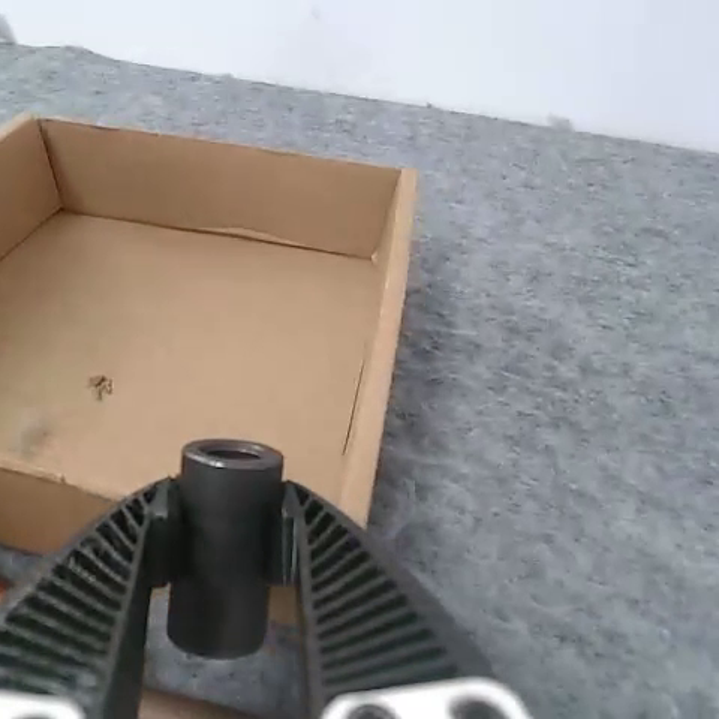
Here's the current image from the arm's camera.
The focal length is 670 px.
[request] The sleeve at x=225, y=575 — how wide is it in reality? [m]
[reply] Around 0.016 m.
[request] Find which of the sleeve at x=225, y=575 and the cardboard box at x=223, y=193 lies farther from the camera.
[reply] The cardboard box.
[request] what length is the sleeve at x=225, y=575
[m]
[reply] Around 0.037 m.
